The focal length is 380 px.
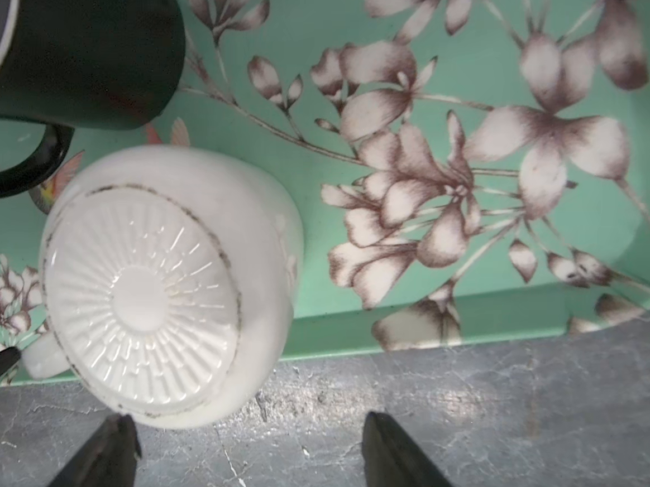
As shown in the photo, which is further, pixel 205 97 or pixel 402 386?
pixel 402 386

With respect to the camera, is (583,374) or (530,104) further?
(583,374)

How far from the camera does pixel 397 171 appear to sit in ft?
0.59

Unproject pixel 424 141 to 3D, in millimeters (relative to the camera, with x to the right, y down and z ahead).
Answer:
(41, -43, 175)

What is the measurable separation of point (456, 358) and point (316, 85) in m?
0.14

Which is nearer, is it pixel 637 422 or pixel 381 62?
pixel 381 62

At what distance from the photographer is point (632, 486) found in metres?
0.20

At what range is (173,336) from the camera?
0.341ft

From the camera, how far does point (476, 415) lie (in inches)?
8.06

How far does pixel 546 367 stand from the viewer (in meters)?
0.20

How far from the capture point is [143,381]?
0.357 ft

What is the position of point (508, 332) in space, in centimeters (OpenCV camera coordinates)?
(7.2, 3.3, 17.4)

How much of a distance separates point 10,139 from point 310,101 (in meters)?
0.19

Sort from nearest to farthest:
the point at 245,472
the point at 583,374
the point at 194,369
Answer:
the point at 194,369, the point at 583,374, the point at 245,472

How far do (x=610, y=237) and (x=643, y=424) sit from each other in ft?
0.26

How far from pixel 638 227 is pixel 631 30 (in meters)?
0.07

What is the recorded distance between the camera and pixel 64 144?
0.564ft

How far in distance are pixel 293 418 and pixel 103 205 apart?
6.45 inches

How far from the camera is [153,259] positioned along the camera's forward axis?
0.328 ft

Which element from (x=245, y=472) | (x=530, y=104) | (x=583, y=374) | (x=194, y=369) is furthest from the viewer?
(x=245, y=472)

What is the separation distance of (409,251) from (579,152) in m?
0.07

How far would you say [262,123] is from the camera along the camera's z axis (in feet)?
0.59

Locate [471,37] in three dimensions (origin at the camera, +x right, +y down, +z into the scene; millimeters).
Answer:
(58, -80, 166)
